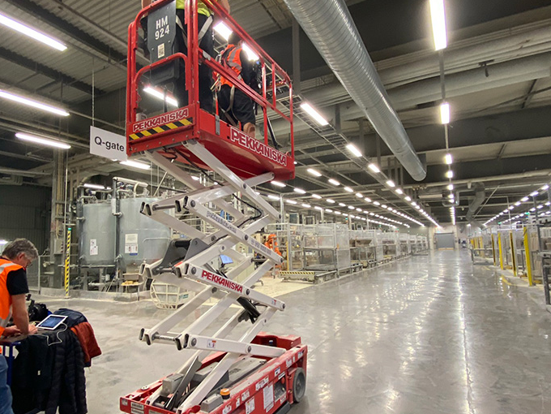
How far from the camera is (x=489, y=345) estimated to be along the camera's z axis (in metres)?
5.45

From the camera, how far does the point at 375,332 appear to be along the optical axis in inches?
244

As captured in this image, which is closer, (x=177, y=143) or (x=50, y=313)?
(x=177, y=143)

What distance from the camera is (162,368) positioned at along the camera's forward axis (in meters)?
4.38

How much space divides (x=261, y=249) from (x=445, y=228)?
55057 millimetres

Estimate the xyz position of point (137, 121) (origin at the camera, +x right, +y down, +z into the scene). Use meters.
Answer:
(-1.11, -0.68, 2.56)

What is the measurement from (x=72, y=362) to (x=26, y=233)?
20.0 m

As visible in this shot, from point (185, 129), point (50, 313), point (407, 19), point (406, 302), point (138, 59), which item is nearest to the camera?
point (185, 129)

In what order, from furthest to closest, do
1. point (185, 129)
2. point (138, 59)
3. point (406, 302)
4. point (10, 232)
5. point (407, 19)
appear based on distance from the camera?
point (10, 232)
point (406, 302)
point (138, 59)
point (407, 19)
point (185, 129)

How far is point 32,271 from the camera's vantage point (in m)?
20.4

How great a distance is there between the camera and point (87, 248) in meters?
11.2

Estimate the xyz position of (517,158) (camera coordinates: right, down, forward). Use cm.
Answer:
(1046, -212, 1512)

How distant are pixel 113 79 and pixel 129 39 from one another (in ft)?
25.5

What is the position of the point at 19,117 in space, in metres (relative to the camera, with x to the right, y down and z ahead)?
(-9.40, -3.29, 11.46)

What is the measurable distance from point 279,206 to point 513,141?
473 inches

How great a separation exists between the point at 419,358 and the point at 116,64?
340 inches

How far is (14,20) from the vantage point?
5.05 meters

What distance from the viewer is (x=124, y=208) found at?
36.7ft

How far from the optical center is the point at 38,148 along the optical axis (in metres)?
14.2

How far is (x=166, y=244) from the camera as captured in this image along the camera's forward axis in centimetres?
1058

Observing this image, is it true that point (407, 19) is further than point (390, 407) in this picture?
Yes

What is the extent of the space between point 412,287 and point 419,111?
19.4 ft

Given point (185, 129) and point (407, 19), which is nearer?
point (185, 129)
